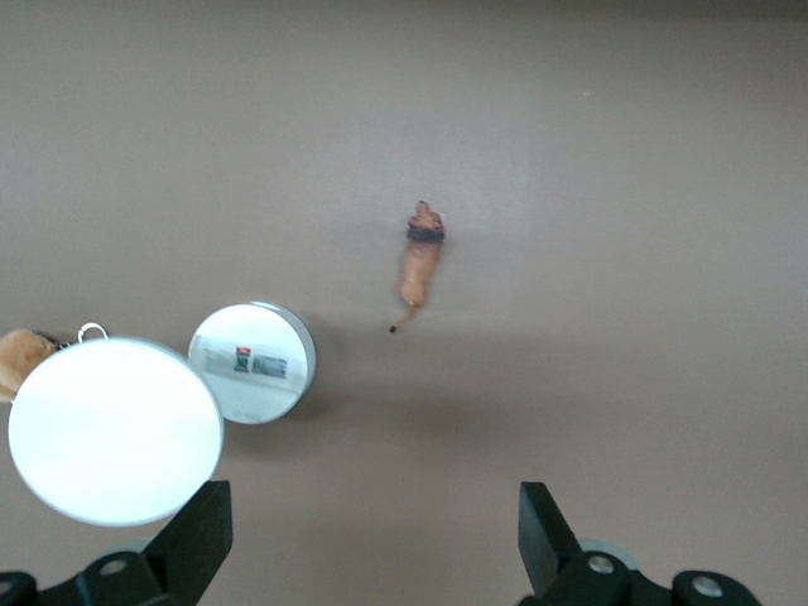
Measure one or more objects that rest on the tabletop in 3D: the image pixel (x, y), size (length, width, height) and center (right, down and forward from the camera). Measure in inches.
- brown toy animal: [426, 232]; [4.8, 1.3, 2.3]; [0.5, -1.1, 18.3] in

